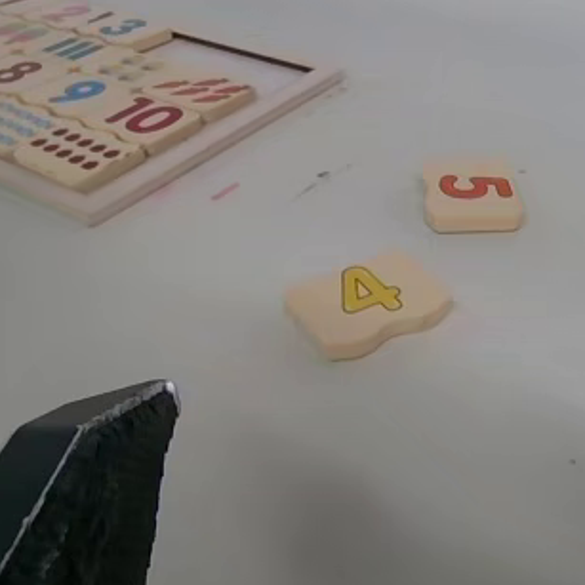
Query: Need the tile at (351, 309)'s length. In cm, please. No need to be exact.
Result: 4cm.
